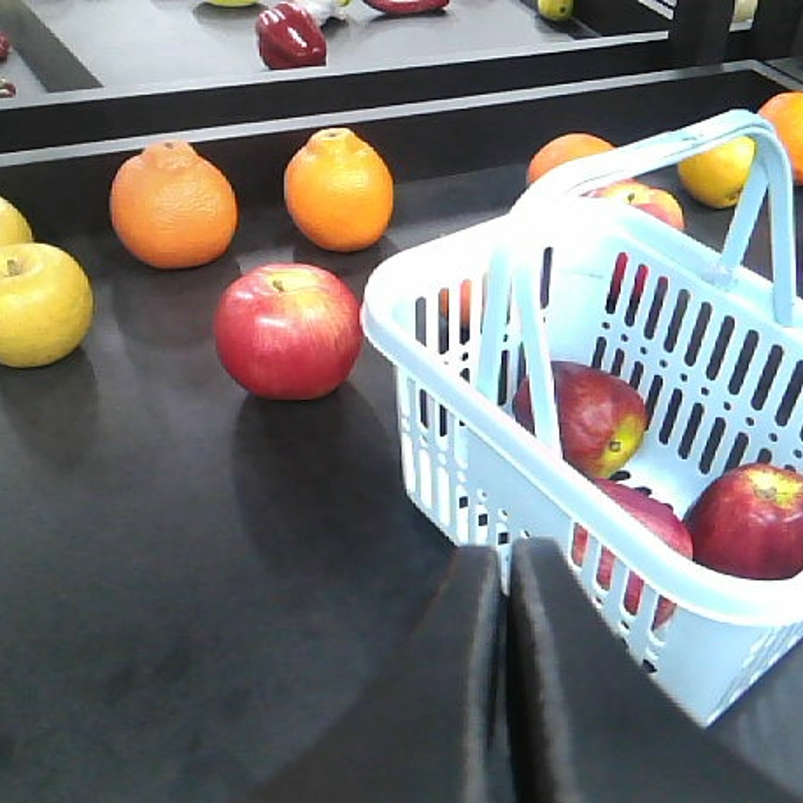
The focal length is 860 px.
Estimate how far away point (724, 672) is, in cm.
37.1
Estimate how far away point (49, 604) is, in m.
0.457
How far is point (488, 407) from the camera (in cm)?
37.8
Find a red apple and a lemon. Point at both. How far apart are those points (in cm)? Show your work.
Red apple: at (286, 319), depth ≈ 54.3 cm
Lemon: at (714, 176), depth ≈ 82.5 cm
Difference across the image ≈ 37.4 cm
Depth difference = 82.5 − 54.3 = 28.2 cm
Straight-line distance = √(difference across the image² + depth difference²) = √(37.4² + 28.2²) = 46.8 cm
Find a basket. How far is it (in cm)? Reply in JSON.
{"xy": [749, 376], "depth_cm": 48.9}
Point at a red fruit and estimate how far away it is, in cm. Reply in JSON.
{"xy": [602, 411], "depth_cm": 51.5}
